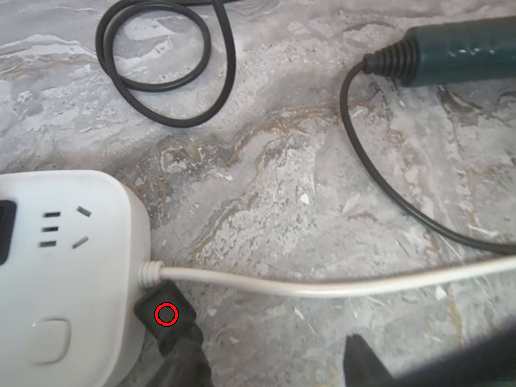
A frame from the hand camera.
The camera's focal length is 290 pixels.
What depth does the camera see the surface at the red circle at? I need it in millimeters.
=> 122 millimetres
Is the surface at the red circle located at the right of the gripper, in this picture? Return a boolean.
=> false
